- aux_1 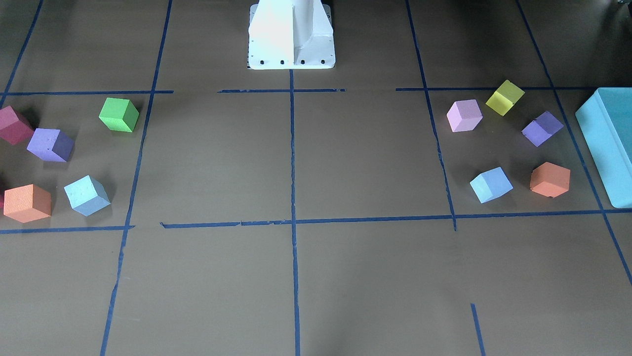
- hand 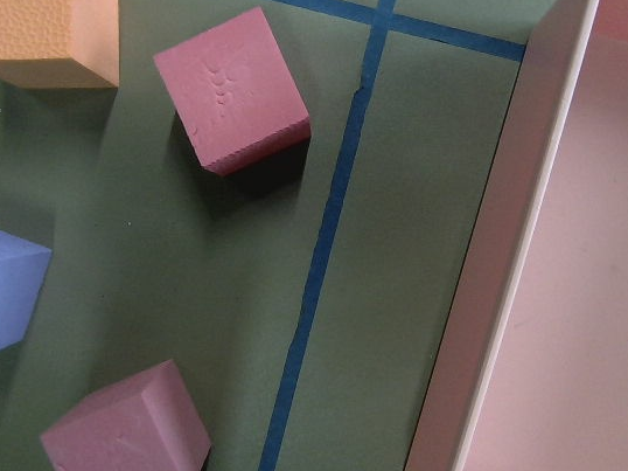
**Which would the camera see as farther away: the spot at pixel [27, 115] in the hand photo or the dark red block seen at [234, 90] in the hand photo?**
The spot at pixel [27, 115] in the hand photo, it's more distant.

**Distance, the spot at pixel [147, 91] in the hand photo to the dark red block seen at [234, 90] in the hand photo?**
Estimated: 8.7 centimetres.

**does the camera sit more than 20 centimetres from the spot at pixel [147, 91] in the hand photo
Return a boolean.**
true

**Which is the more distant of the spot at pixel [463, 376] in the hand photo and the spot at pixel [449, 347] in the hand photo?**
That's the spot at pixel [449, 347] in the hand photo.

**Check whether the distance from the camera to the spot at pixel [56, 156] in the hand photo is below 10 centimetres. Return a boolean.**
false

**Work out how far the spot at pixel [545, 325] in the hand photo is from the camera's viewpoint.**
It's about 33.5 centimetres away.

